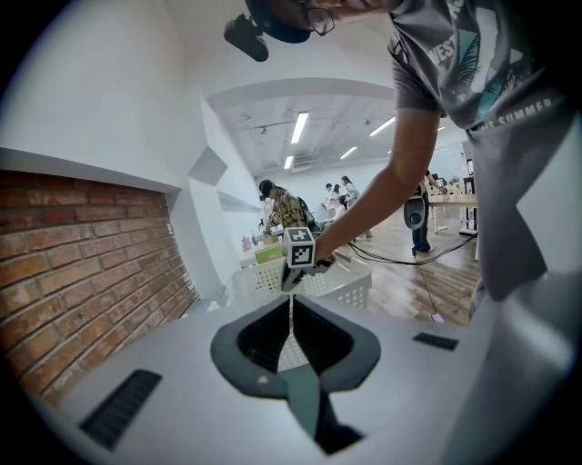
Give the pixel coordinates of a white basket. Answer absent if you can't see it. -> [350, 289]
